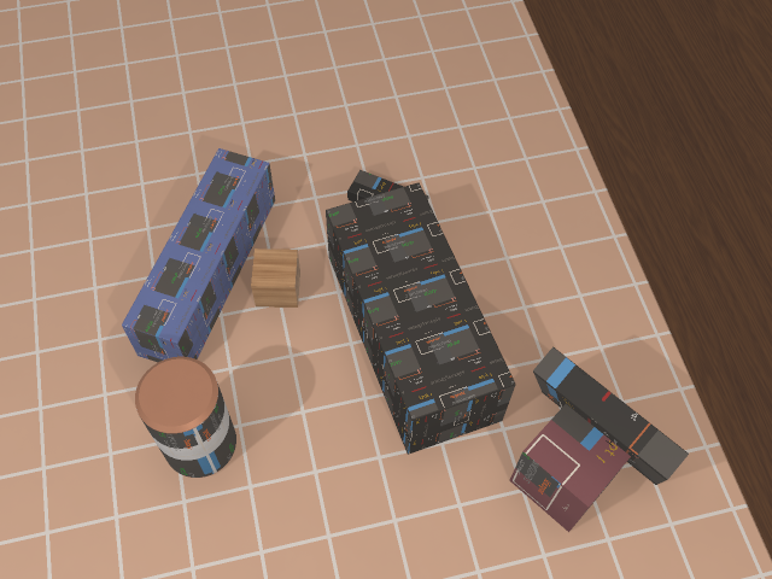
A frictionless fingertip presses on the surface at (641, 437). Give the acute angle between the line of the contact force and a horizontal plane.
roughly 69 deg

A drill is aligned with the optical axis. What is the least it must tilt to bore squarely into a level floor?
roughly 29 deg

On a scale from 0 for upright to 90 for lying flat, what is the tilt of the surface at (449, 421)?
roughly 0 deg

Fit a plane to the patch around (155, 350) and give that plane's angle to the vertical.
roughly 0 deg

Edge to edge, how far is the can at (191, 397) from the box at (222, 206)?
roughly 0.04 meters

